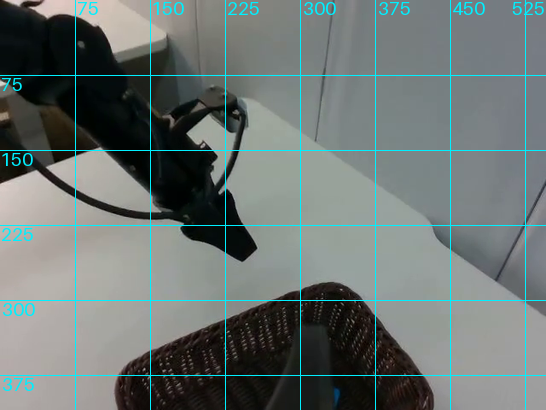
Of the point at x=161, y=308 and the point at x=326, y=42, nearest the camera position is the point at x=161, y=308.
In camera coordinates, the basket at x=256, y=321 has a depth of 60.0 centimeters.
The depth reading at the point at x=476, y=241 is 79.1 centimeters.
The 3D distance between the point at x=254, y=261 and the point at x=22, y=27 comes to 45.9 centimeters.
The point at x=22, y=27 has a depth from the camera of 36.9 centimeters.
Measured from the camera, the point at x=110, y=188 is 85.5 centimeters away.
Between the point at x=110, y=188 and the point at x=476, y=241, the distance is 58.3 centimeters.
